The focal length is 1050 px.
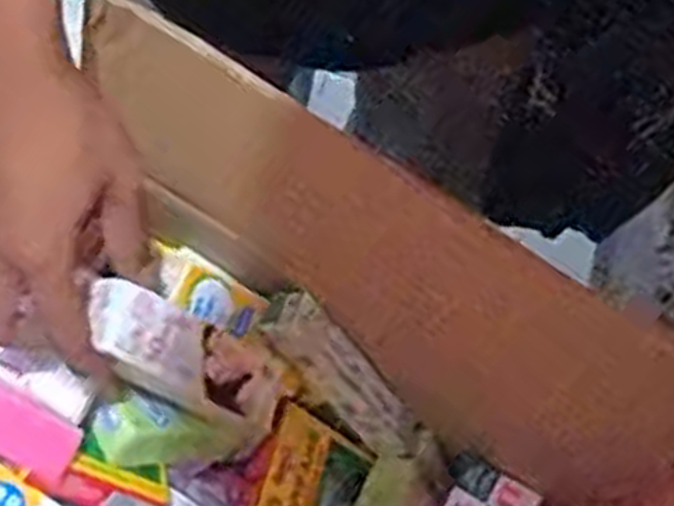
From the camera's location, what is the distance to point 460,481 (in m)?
0.673

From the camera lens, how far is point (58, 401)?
545 millimetres

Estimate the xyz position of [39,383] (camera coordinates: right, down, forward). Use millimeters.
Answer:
(-159, 70, 545)

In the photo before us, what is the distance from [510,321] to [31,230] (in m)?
0.350

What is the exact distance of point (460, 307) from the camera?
0.696m

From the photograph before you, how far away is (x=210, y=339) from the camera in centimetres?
54.1

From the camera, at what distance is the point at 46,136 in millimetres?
438

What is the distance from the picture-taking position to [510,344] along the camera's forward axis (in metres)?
0.692

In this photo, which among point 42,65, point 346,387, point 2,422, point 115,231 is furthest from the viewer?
point 346,387

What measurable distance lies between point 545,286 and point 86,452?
0.312 meters

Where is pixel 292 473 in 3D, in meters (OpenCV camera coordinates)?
(-0.028, 0.137, 0.648)

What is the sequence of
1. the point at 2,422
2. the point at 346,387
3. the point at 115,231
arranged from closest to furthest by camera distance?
the point at 115,231, the point at 2,422, the point at 346,387

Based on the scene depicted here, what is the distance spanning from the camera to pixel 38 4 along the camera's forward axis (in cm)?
42.0

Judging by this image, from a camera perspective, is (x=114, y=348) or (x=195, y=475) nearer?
(x=114, y=348)

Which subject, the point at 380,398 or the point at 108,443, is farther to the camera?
the point at 380,398

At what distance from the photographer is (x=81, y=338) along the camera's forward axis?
19.16 inches

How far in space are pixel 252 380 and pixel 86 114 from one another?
0.188 metres

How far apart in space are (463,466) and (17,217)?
34.9 cm

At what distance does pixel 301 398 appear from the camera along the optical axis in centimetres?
67.8

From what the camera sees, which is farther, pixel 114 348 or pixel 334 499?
pixel 334 499

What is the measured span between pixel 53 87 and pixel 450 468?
14.69 inches

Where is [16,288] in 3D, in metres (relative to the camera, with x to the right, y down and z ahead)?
(-0.148, 0.016, 0.470)

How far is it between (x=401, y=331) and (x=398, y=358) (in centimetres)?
1.7
